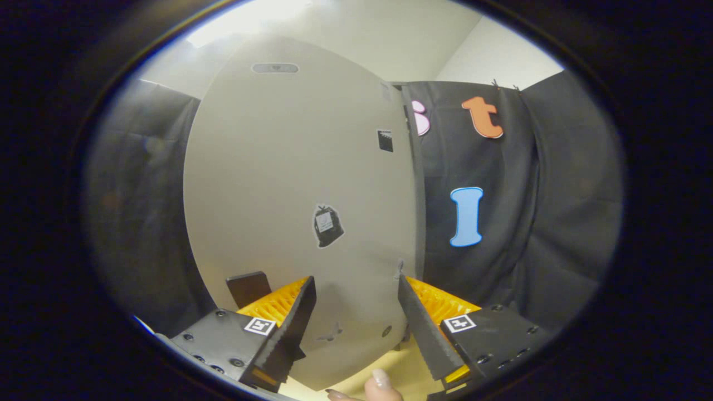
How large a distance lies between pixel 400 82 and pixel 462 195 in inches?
23.39

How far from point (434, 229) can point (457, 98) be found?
0.76 metres

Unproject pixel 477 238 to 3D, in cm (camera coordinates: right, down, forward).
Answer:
(53.9, 16.4, 71.5)

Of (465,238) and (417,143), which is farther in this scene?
(465,238)

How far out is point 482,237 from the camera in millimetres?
707

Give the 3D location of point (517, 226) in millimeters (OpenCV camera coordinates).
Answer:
(740, 105, 629)

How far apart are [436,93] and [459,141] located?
1.071 ft

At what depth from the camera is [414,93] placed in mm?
734

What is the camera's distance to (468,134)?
2.203 ft

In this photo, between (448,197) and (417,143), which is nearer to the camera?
(417,143)

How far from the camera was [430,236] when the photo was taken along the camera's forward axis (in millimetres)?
781

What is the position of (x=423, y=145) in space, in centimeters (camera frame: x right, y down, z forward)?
(27.8, -32.6, 75.0)

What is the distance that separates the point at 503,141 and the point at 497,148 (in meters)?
0.06

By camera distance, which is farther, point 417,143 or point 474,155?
point 474,155

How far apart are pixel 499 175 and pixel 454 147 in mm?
260

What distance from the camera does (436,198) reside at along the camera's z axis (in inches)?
29.78

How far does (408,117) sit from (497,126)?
642 millimetres

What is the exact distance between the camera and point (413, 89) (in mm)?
733

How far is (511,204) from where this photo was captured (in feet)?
2.07

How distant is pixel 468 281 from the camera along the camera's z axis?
2.464 feet

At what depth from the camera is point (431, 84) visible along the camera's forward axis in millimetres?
692
